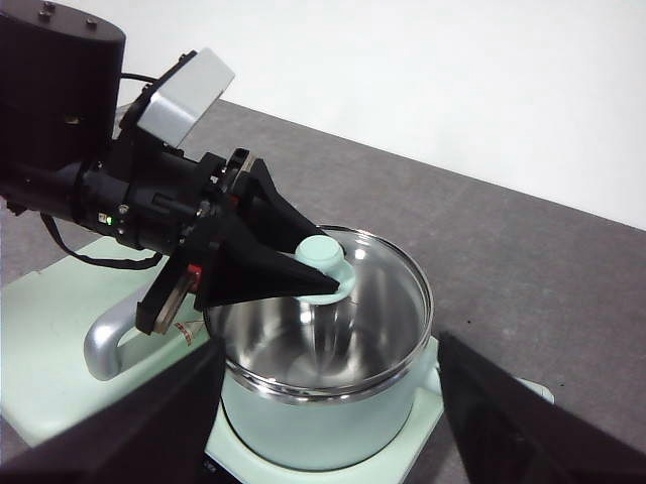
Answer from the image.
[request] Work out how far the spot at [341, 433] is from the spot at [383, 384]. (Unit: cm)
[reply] Estimated: 4.5 centimeters.
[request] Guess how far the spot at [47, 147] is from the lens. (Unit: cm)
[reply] I'd say 22.6 centimeters.
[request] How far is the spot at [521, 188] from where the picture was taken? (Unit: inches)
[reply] The camera is 27.5 inches from the spot at [521, 188].
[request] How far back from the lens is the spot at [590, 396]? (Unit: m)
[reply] That's 0.417 meters.
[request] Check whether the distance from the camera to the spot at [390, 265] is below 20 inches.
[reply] Yep.
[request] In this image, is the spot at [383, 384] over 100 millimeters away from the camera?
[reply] Yep.
